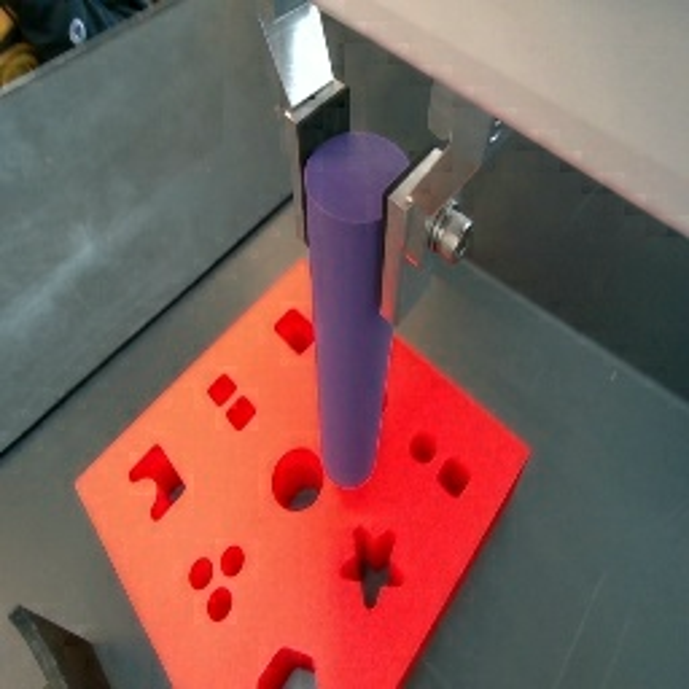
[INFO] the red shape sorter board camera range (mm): 277
